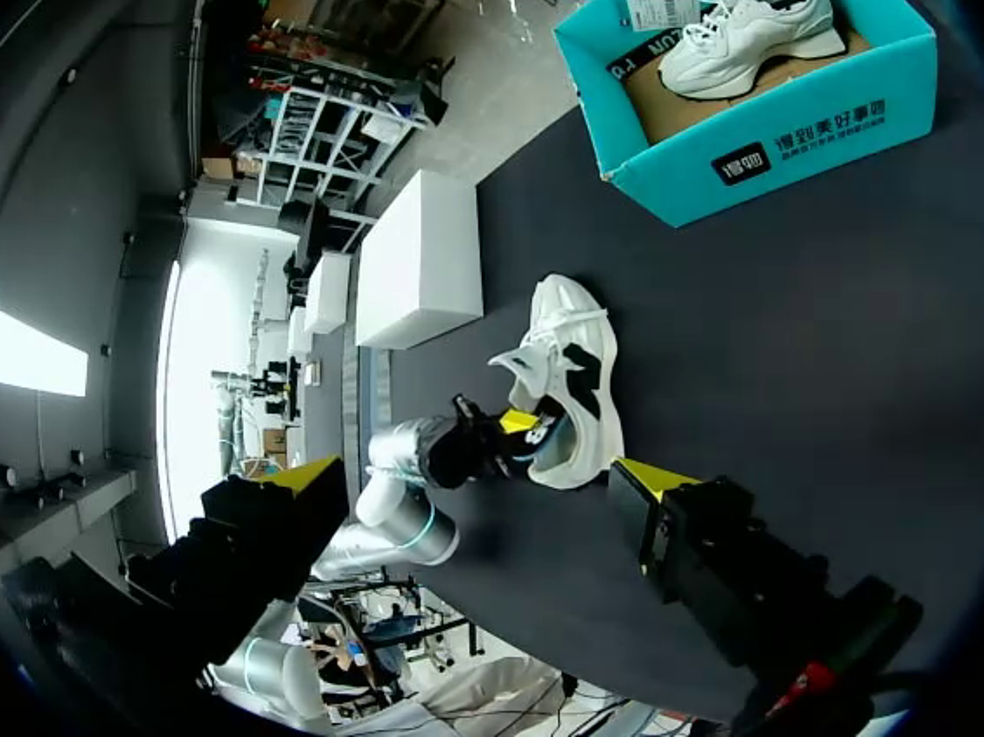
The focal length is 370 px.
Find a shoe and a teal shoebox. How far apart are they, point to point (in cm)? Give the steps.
Shoe: pixel (562, 364), depth ≈ 42.7 cm
Teal shoebox: pixel (739, 167), depth ≈ 25.9 cm
Offset in the image plane ≈ 24.8 cm
Depth offset = 42.7 − 25.9 = 16.8 cm
Straight-line distance = √(offset in the image plane² + depth offset²) = √(24.8² + 16.8²) = 30.0 cm
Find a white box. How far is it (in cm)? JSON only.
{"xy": [419, 259], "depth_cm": 64.2}
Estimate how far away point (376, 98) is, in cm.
275.5
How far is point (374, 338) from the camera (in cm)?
82.7
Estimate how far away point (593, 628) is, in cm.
39.4
